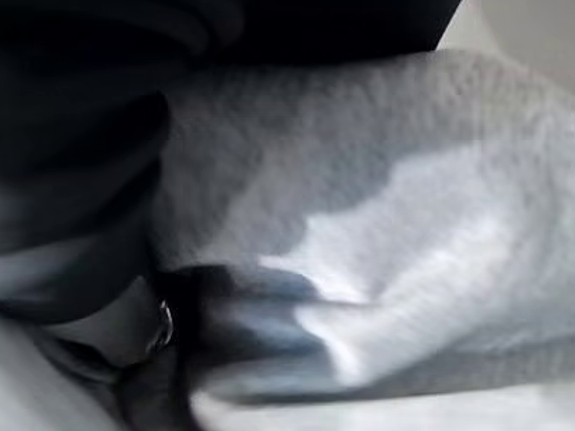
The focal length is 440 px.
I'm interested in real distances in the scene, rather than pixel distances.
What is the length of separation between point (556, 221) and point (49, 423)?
82 mm

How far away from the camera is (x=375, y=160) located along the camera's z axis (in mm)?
66

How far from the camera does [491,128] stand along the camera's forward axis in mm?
67

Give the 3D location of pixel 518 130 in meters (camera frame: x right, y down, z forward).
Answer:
(0.035, -0.013, 0.068)

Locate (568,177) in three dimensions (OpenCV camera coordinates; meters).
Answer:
(0.044, -0.006, 0.070)

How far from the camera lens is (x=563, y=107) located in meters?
0.07

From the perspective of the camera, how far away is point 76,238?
60 mm

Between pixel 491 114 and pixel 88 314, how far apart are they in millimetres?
71

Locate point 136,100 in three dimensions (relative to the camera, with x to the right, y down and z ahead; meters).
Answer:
(-0.019, -0.015, 0.057)

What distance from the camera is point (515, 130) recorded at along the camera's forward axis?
0.223 ft

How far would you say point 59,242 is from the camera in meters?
0.06

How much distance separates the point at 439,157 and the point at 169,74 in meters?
0.04

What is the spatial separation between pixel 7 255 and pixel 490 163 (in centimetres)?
6.9

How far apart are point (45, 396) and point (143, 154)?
0.04 m

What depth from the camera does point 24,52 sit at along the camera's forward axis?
4.3cm

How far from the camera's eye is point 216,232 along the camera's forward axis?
0.224 ft

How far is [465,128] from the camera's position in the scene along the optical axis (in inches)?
2.63
